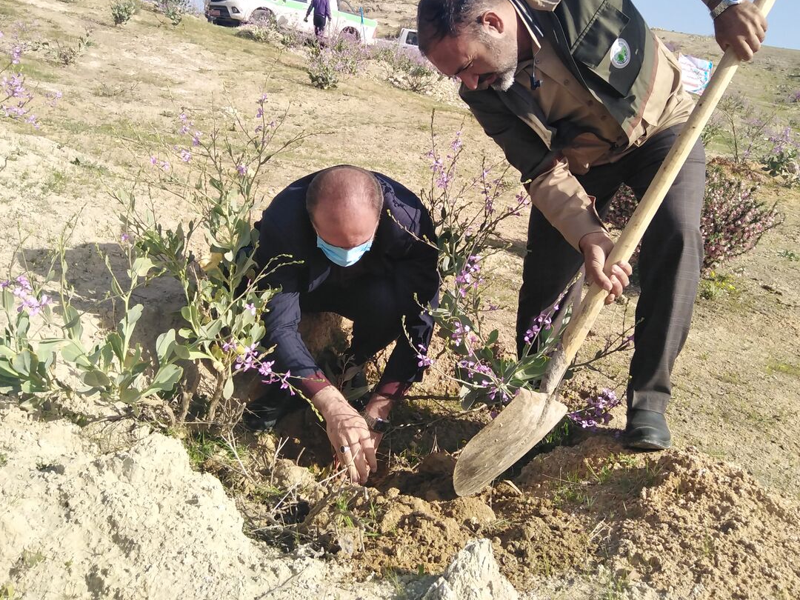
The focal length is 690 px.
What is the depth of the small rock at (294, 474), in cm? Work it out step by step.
Opposite edges: (273, 475), (314, 475)
Actual size ≈ 14.1 cm
Apparent size = 314 − 273 = 41 px
Depth = focal length × actual size ÷ apparent size = 690 × 14.1 ÷ 41 = 237.3 cm
